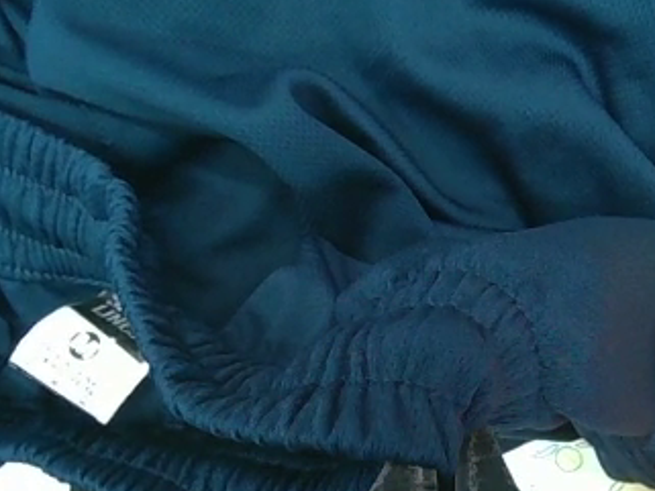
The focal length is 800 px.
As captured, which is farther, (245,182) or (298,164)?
(245,182)

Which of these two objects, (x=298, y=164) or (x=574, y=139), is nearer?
(x=574, y=139)

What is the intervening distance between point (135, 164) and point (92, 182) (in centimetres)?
2.1

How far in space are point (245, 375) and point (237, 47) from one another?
0.108 metres

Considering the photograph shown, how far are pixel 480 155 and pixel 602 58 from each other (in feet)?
0.139

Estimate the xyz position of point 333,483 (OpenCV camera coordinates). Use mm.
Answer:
(1, 50, 167)

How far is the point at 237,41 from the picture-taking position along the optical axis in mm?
237

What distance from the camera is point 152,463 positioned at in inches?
8.09

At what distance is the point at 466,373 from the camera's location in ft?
0.472

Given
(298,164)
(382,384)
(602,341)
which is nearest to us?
(382,384)

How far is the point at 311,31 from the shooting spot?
235 mm

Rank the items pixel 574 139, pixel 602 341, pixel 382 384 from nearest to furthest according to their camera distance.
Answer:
pixel 382 384, pixel 602 341, pixel 574 139

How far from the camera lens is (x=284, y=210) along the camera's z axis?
0.253 meters

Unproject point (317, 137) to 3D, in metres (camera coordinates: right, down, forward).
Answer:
(-0.002, -0.029, 0.229)

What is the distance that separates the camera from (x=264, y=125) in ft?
0.753

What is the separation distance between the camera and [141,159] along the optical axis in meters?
0.252

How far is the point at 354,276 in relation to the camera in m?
0.241

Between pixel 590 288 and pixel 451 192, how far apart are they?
0.235 feet

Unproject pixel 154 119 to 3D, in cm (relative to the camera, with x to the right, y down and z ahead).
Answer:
(-4.8, -3.5, 24.5)

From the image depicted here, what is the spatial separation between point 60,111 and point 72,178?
0.026 meters

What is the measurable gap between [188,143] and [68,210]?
0.039 m

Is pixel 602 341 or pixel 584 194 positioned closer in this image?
pixel 602 341

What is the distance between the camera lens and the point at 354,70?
0.769 feet
